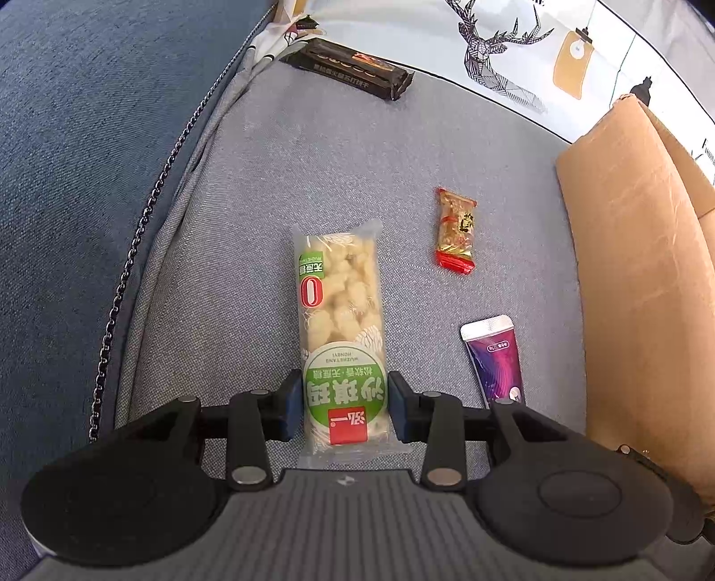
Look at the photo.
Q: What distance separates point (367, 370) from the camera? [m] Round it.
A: 0.14
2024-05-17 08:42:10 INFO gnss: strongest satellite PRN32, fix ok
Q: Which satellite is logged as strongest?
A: PRN32
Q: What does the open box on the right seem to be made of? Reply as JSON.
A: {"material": "cardboard"}
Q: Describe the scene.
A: A black two-fingered gripper is positioned around a clear packet of pale, puffy snack pieces with a green and red label on a grey fabric surface. Nearby are a dark wrapped bar, a small gold and red packet and a purple item with a white end. A brown box stands on the right, and a white patterned cloth with a stag drawing is at the top.
